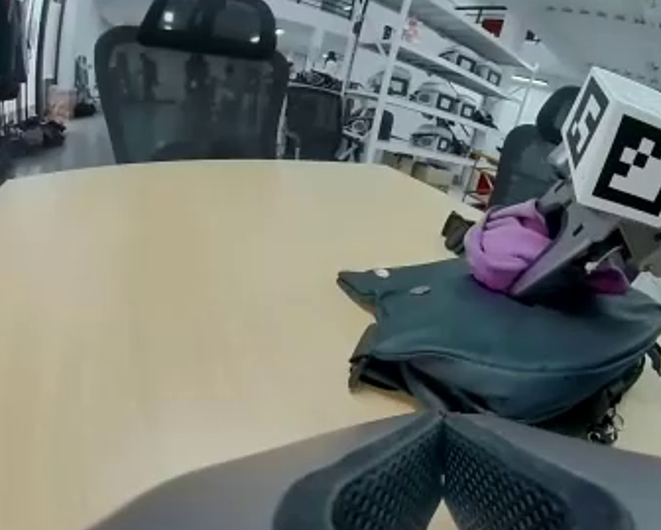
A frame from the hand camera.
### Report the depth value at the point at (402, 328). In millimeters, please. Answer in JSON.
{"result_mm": 198}

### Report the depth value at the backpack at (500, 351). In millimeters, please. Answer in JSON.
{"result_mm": 154}

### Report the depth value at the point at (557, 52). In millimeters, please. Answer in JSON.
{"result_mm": 2981}

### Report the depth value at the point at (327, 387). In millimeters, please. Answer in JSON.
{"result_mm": 210}

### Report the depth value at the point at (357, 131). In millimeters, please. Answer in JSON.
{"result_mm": 2439}

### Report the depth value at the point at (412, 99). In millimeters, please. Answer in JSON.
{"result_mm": 2413}

